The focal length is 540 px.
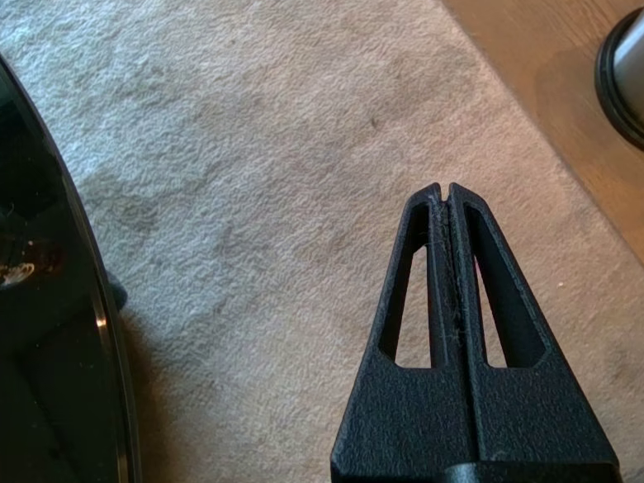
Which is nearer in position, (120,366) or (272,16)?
(120,366)

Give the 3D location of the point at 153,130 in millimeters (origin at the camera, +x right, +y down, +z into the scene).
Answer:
(-225, -150, 772)

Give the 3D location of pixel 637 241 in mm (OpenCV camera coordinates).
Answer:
(417, 1, 665)

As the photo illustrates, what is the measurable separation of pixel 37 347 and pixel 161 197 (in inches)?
19.24

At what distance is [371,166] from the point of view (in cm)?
72.6

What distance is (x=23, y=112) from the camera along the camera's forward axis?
0.997 feet

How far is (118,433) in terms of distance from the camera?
270 mm

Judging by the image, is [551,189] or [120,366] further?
[551,189]

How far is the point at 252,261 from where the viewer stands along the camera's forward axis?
72.1 cm

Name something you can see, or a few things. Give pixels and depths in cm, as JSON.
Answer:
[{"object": "rug", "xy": [265, 133], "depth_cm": 75.3}]

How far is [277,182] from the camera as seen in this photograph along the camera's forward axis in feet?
2.417

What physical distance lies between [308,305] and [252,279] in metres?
0.080

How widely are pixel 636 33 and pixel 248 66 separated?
1.699 ft

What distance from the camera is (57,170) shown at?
29.6cm

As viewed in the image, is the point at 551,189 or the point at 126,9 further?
the point at 126,9

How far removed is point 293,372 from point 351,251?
16.8 centimetres

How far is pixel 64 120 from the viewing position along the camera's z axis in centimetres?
79.1

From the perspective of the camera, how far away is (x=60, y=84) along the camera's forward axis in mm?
803
